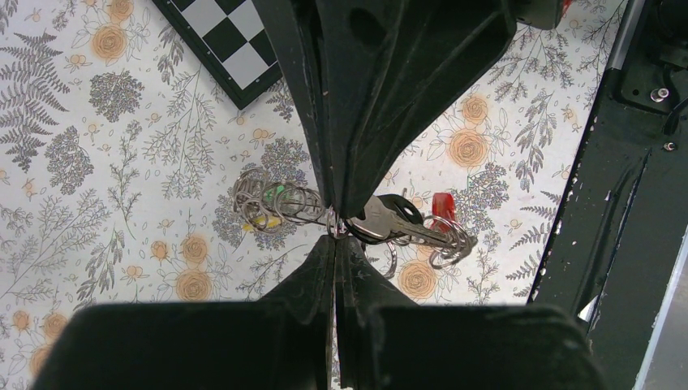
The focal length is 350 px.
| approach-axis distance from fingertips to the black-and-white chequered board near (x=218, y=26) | 287 mm |
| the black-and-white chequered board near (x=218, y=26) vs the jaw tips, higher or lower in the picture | higher |
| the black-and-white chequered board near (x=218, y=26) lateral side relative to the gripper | left |
